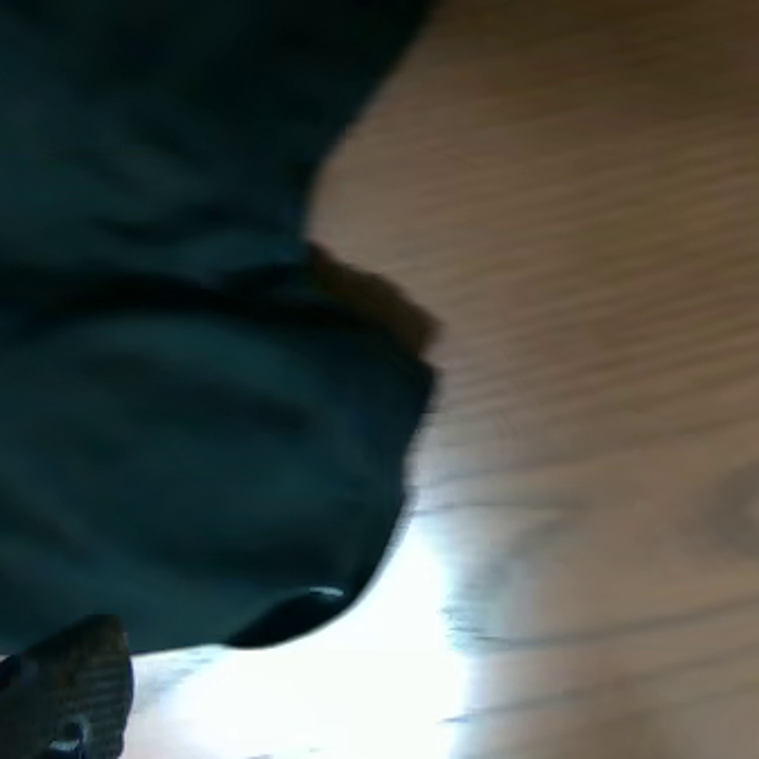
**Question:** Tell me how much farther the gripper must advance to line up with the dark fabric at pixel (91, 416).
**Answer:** I'd say 10.7 cm.

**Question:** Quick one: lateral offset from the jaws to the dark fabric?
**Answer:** Around 10.8 cm to the left.

